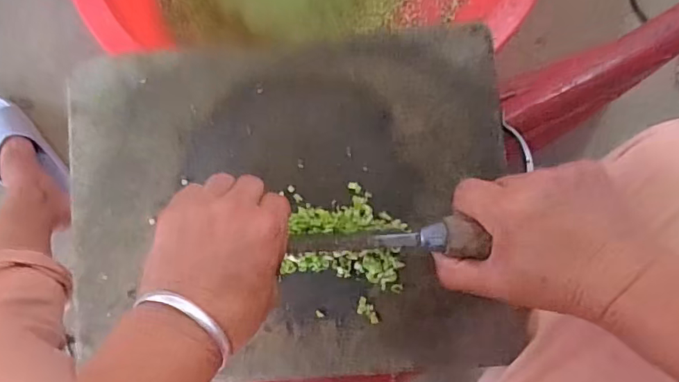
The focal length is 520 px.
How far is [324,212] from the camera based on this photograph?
419 mm

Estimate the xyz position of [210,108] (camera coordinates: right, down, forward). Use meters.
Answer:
(-0.108, -0.068, 0.432)

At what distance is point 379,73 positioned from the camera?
43.8 cm

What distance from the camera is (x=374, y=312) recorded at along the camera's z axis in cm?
41.2

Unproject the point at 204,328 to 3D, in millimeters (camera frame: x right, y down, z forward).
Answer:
(-74, 75, 276)

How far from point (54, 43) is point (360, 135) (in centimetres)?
72.8

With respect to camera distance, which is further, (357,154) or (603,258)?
(357,154)

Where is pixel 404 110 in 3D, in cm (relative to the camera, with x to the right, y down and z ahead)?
(5.1, -6.4, 43.5)

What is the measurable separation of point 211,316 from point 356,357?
0.16m

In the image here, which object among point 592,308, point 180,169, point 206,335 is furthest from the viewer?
point 180,169

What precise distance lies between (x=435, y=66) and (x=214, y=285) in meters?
0.26

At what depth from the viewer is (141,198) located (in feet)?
1.38

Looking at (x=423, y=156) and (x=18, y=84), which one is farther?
(x=18, y=84)

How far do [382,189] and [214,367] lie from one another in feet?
0.67

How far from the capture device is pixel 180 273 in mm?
290

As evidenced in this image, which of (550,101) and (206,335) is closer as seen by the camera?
(206,335)

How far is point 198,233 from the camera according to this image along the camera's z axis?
296 millimetres

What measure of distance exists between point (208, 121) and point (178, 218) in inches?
5.80

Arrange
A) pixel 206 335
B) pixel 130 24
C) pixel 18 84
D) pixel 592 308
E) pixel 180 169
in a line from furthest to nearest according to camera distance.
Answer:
pixel 18 84 > pixel 130 24 > pixel 180 169 > pixel 592 308 > pixel 206 335

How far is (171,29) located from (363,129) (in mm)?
564

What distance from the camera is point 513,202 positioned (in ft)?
1.03

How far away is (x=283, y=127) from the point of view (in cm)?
43.2

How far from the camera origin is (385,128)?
433 mm
